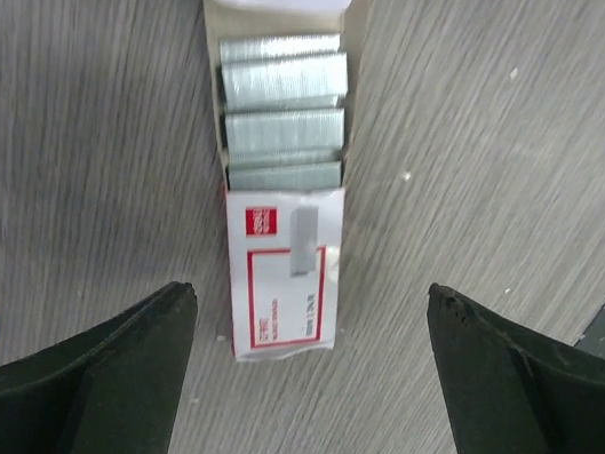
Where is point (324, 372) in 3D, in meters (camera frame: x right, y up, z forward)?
(0.010, -0.064, 0.196)

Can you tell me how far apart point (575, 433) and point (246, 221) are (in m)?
0.11

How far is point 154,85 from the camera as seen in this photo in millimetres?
134

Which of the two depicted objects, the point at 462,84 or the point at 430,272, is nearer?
the point at 462,84

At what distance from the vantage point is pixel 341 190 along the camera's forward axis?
14.7 cm

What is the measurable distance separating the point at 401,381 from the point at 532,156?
115 mm

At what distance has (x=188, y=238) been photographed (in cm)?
15.7

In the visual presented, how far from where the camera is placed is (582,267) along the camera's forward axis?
0.644ft

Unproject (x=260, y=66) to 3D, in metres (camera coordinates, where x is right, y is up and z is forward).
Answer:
(-0.012, 0.044, 0.126)

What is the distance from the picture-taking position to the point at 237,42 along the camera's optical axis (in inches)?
4.83

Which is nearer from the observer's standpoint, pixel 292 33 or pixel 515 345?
pixel 515 345

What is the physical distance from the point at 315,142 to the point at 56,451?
0.336 feet

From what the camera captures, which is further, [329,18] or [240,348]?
[240,348]

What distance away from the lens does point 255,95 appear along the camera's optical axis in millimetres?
130

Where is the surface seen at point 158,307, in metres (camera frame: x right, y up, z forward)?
(-0.038, -0.021, 0.119)

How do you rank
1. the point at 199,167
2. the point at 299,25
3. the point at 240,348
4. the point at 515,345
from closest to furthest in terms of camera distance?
the point at 515,345, the point at 299,25, the point at 199,167, the point at 240,348

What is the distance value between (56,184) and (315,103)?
0.275ft

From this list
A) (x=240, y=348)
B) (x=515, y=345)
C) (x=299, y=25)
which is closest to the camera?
(x=515, y=345)

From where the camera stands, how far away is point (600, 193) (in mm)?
180

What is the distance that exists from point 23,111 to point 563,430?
0.15 meters

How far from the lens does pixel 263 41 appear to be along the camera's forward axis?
4.87 inches

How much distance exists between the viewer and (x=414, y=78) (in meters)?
0.15

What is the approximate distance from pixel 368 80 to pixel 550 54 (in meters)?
0.07
